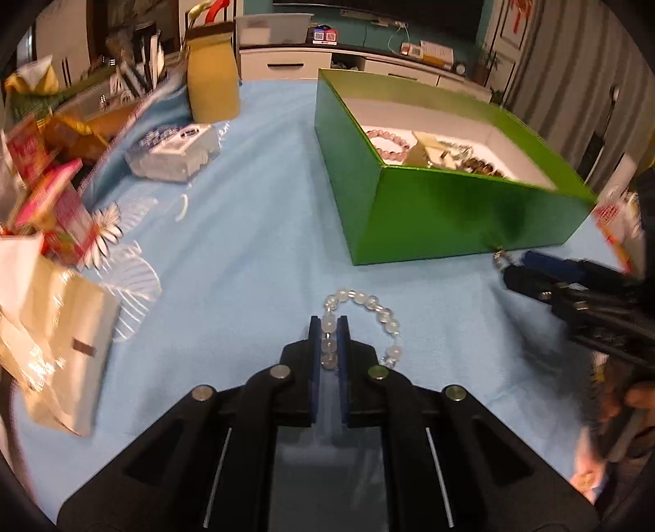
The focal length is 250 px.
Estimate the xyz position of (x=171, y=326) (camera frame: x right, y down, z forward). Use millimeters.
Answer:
(-87, 37, 117)

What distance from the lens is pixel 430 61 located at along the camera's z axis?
1441 mm

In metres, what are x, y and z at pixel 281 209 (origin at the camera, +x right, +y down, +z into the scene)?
(-0.033, -0.036, 0.176)

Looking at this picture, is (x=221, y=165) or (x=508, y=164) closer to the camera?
(x=221, y=165)

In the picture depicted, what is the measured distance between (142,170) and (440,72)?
206.2 centimetres

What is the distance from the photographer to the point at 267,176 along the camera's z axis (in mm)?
198

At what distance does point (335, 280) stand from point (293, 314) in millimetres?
32

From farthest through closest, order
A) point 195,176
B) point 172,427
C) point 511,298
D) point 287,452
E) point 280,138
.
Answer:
point 280,138 > point 195,176 > point 511,298 > point 287,452 > point 172,427

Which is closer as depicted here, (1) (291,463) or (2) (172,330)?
(1) (291,463)

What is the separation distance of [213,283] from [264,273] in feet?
0.103

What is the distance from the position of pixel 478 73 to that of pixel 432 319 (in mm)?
2508

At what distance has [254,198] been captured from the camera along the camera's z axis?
18.1 centimetres

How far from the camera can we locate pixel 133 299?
0.121 m

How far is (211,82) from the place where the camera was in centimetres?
22.2

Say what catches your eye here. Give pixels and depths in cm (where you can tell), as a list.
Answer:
- paper bag (53,348)
- yellow jar (213,77): 22.0 cm
- clear bead bracelet (372,306)
- green box (430,213): 12.4 cm

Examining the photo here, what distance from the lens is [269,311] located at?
131 mm

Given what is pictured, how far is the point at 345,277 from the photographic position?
5.87 inches

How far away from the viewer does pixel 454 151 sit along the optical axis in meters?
0.273
